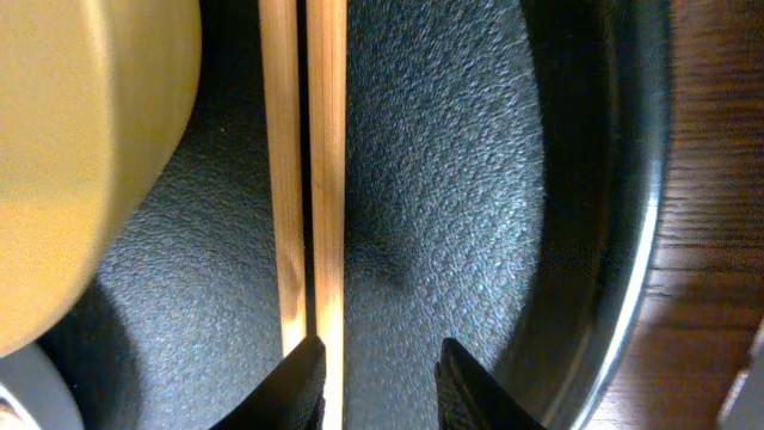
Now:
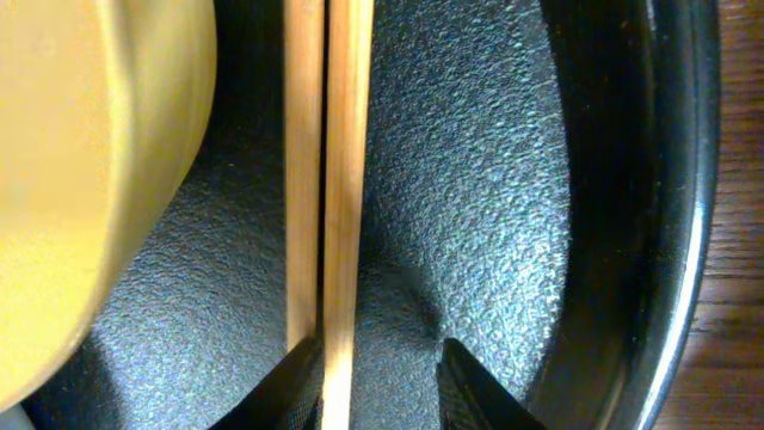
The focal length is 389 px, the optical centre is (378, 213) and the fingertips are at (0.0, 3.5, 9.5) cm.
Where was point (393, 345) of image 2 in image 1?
[382, 298]
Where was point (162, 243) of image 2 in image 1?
[164, 205]
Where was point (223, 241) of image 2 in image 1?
[219, 203]
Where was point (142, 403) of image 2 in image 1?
[156, 354]
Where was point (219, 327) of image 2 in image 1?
[220, 284]
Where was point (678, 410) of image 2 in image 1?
[644, 366]
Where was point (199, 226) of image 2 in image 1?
[197, 189]
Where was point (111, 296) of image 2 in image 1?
[121, 256]
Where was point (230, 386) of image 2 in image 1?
[234, 338]
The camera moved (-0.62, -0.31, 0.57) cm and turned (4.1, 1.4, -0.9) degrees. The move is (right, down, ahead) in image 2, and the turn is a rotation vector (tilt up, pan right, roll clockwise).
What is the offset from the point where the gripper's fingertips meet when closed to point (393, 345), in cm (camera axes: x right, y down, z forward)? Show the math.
In image 1: (382, 298)
Lens distortion: small
With the camera's turn undone = (382, 298) rotated by (-4.1, -1.4, 0.9) degrees = (371, 328)
Shift in x = 371 - 393 = -22 px
Pixels from centre = 371 - 378 = -7 px
Depth = (focal length × move right - pixels from centre × move ahead) / shift = (389 × (-0.62) - (-7) × 0.57) / (-22) = (-241.18 - (-3.99)) / (-22) = -237.19 / (-22) = 10.8 cm
Right of the camera = (x - centre x) × depth / focal length = (393 - 378) × 10.8 / 389 = 0.4 cm
Down from the camera = (y - centre y) × depth / focal length = (345 - 213) × 10.8 / 389 = 3.7 cm
Offset = (right, down, depth) - fingertips = (0.4, 3.7, 10.8) - (0.0, 3.5, 9.5) = (0.4, 0.2, 1.3) cm
Between the fingers? maybe
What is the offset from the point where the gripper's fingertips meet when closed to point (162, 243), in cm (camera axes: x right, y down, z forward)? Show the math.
In image 1: (164, 205)
Lens distortion: small
With the camera's turn undone = (164, 205) rotated by (-4.1, -1.4, 0.9) degrees = (151, 229)
Shift in y = 229 - 243 = -14 px
Pixels from centre = 229 - 213 = 16 px
Depth = (focal length × move down - pixels from centre × move ahead) / shift = (389 × (-0.31) - 16 × 0.57) / (-14) = (-120.59 - 9.12) / (-14) = -129.71 / (-14) = 9.3 cm
Right of the camera = (x - centre x) × depth / focal length = (162 - 378) × 9.3 / 389 = -5.2 cm
Down from the camera = (y - centre y) × depth / focal length = (243 - 213) × 9.3 / 389 = 0.7 cm
Offset = (right, down, depth) - fingertips = (-5.2, 0.7, 9.3) - (0.0, 3.5, 9.5) = (-5.2, -2.8, -0.2) cm
Between the fingers? no
